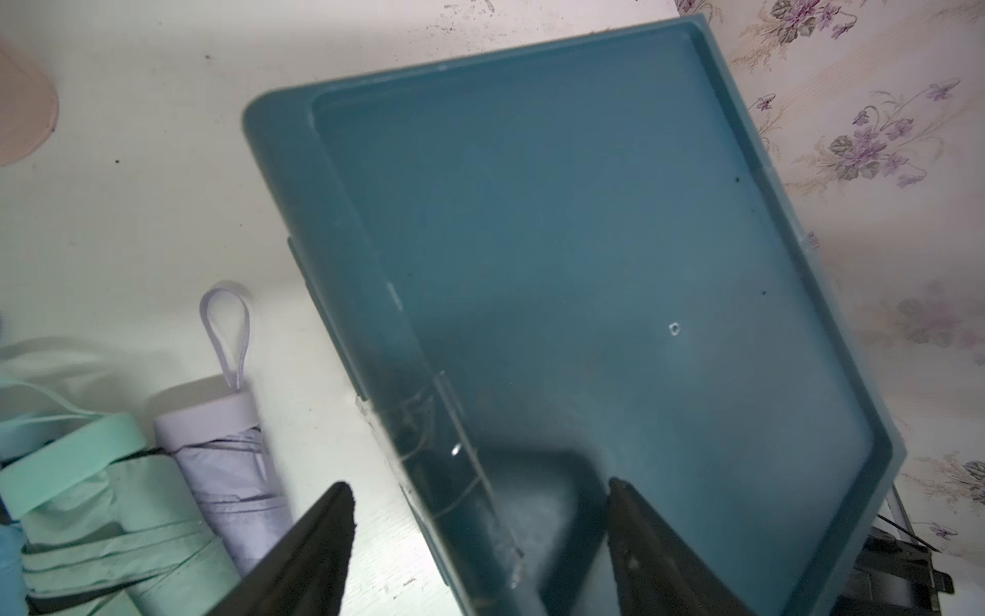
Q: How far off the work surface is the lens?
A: 12.2 inches
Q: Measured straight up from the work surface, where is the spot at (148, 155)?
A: 0.0 inches
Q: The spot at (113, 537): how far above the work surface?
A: 2.3 inches
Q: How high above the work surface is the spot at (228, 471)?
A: 1.2 inches
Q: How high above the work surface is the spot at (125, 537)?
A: 2.4 inches
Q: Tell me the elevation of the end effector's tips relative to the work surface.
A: 8.4 inches
